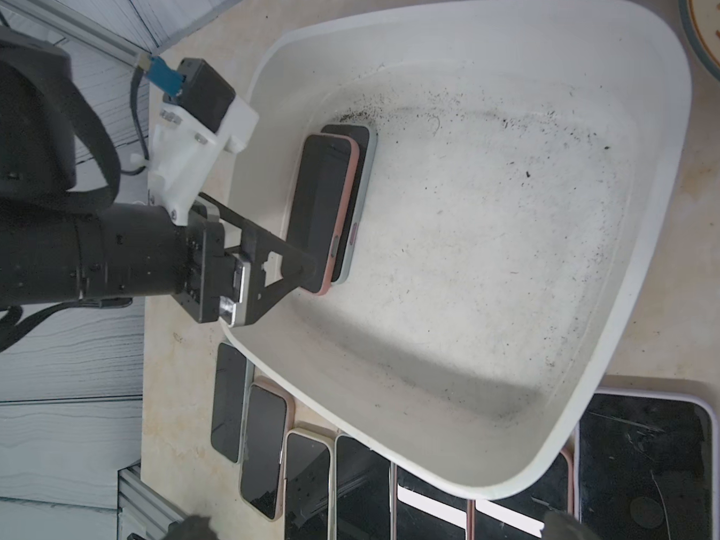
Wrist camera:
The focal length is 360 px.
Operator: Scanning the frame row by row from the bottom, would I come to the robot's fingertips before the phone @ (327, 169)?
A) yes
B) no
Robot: A)
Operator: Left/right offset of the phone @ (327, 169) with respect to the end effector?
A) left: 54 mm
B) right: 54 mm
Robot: A)
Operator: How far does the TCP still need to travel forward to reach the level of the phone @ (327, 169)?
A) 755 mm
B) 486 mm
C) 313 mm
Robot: C)
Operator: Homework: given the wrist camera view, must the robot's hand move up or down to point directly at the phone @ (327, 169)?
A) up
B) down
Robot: A)
